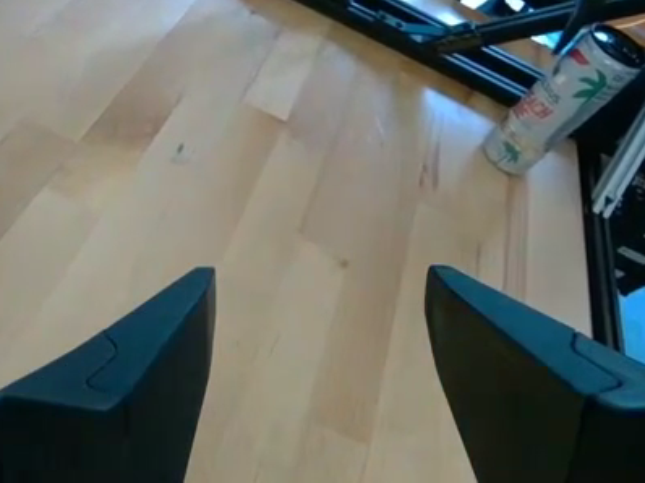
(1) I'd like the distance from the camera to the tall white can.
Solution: About 48 cm
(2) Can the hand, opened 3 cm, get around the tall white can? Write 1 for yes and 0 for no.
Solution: 0
